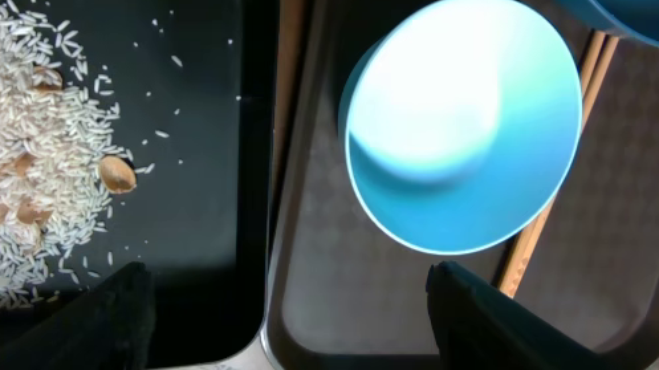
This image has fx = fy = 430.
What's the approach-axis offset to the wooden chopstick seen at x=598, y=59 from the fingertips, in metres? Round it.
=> 0.18 m.
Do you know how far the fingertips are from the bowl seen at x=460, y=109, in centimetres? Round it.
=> 18 cm.
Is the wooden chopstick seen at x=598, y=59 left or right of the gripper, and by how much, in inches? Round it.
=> 7 in right.
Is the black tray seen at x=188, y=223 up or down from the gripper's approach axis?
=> Down.
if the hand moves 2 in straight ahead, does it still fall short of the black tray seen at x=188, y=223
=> Yes.
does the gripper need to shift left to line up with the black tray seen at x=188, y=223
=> Yes.
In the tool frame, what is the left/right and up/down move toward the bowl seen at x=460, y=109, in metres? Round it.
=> 0.10 m right, then 0.02 m down.
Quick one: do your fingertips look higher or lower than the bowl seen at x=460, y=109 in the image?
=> Lower.
